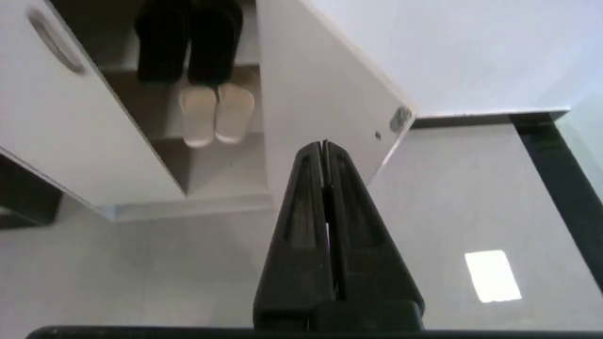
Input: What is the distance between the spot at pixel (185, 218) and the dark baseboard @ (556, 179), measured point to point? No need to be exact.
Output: 1.41 m
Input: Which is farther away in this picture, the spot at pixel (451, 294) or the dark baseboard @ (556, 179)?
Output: the dark baseboard @ (556, 179)
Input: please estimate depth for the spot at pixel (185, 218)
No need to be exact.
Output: 1.05 m
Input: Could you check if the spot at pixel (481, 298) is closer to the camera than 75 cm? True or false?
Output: false
